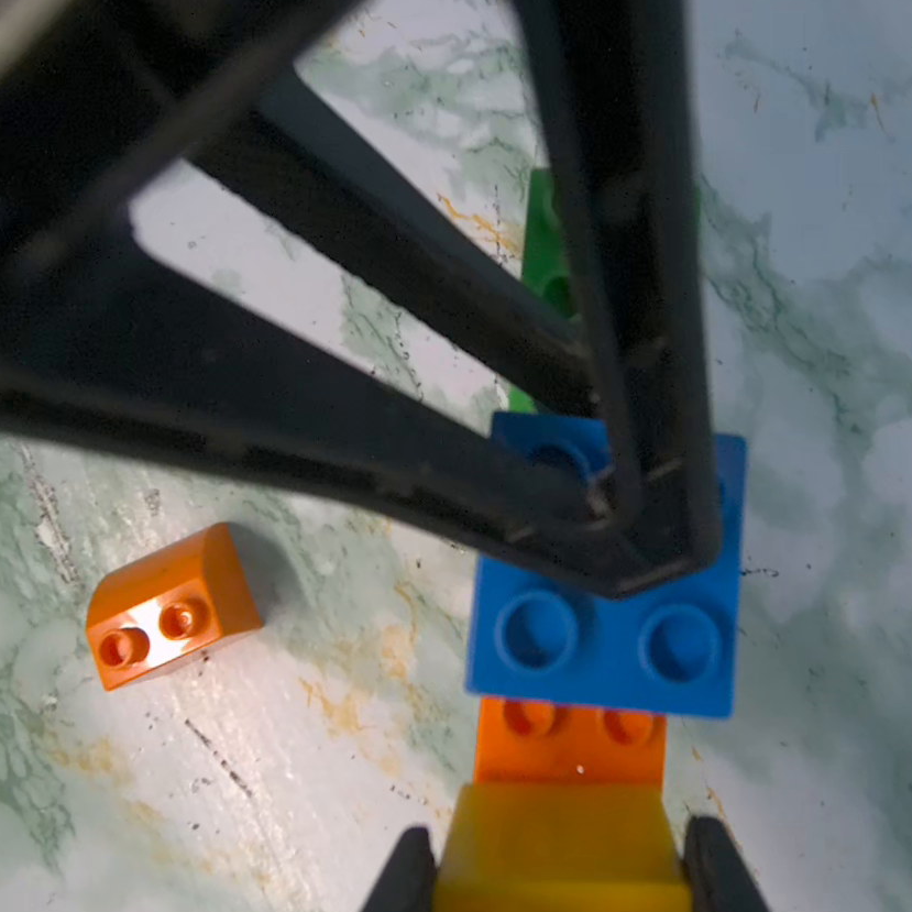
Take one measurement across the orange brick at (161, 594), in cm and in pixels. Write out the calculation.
Physical size ≈ 2.9 cm
Edge pixels: (145, 557), (188, 656)
Size in pixels = √((188 - 145)² + (656 - 557)²) = 108 px
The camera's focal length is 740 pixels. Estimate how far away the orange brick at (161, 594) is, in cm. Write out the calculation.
Depth = focal length × physical size / size in pixels = 740 × 2.9 / 108 = 19.9 cm
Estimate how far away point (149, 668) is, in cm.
18.3
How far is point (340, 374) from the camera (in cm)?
6.4
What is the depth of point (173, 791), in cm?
20.5
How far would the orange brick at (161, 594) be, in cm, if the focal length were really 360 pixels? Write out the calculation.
Depth = focal length × physical size / size in pixels = 360 × 2.9 / 108 = 9.7 cm
